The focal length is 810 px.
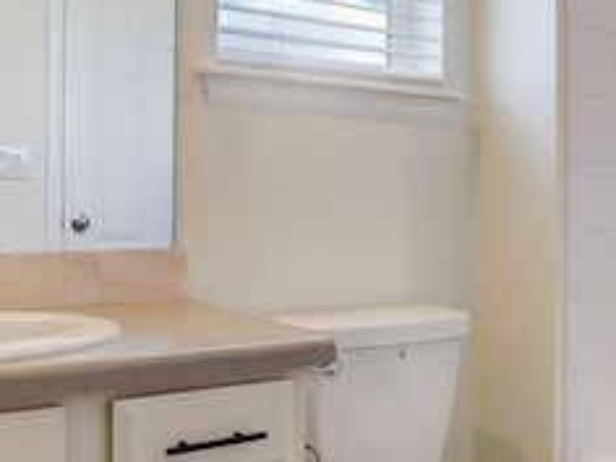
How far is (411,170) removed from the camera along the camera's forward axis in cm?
193

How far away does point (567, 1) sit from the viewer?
1768 mm

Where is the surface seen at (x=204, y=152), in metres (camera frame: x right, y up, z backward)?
(-0.20, 0.16, -1.69)

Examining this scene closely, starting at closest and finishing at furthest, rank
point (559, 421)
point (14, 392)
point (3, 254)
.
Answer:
point (14, 392) < point (3, 254) < point (559, 421)

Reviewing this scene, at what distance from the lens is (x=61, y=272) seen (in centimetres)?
151

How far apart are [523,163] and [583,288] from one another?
1.06ft

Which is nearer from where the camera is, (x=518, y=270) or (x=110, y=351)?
(x=110, y=351)

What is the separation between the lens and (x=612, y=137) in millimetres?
1839

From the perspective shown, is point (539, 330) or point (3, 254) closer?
point (3, 254)

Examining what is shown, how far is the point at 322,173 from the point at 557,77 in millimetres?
577

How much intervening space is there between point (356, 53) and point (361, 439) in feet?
2.88

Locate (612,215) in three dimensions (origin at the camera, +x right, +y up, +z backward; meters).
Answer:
(0.73, 0.04, -1.84)

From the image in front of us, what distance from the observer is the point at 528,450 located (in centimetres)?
186

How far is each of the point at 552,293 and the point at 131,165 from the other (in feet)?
3.09

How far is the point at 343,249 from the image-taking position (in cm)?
185

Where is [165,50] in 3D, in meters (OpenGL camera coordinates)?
(-0.27, 0.36, -1.63)

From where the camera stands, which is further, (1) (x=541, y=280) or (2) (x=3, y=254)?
(1) (x=541, y=280)

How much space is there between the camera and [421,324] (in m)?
1.63

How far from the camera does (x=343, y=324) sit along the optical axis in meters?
1.60

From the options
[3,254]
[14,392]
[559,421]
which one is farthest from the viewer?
[559,421]

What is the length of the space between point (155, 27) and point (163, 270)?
0.47 m

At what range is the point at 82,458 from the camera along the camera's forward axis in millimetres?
1002

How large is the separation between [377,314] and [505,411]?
47 cm
